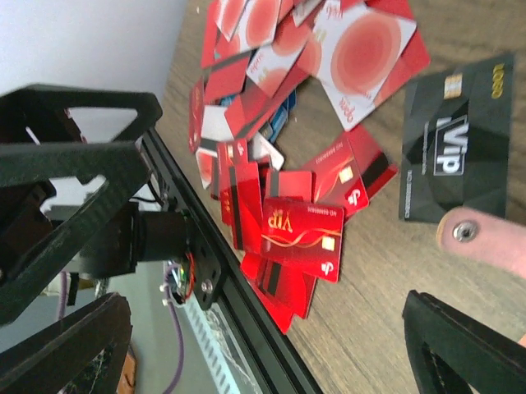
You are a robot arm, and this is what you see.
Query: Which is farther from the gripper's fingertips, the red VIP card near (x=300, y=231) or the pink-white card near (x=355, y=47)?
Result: The pink-white card
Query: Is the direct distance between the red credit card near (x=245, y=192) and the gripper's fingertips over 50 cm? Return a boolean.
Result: False
